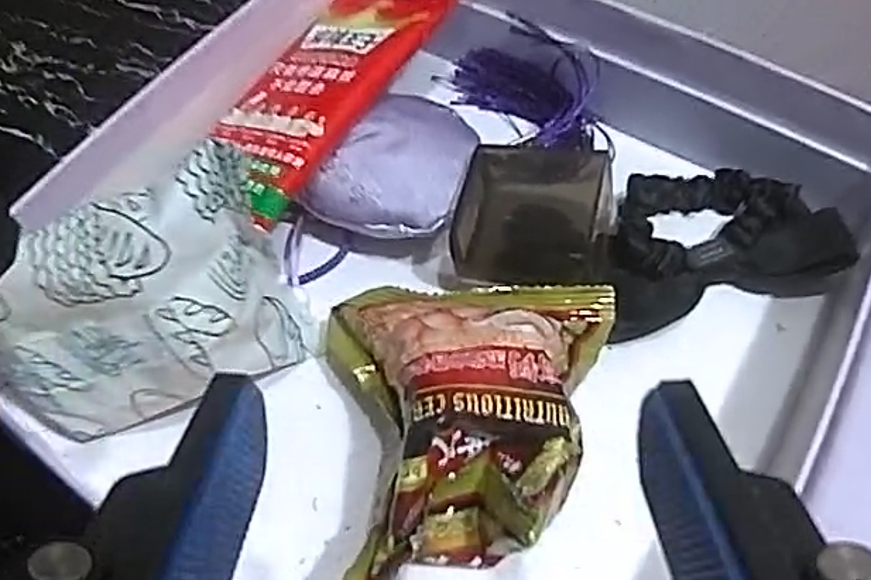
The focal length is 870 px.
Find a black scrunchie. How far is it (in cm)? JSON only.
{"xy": [723, 229], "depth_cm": 28.3}
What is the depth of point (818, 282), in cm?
27.6
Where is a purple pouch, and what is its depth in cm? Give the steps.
Pixel: (383, 165)
Edges: (333, 154), (456, 200)
Apparent span = sqrt((456 - 333)**2 + (200 - 154)**2) = 131 px
Real span ~ 4.1 cm
Distance = focal length * real span / apparent span = 870 * 4.1 / 131 = 27.2 cm
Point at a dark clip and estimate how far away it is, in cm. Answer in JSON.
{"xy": [789, 247], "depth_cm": 27.1}
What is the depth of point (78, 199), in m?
0.254
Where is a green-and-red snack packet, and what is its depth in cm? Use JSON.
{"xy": [476, 426], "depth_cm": 20.1}
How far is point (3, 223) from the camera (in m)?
0.136
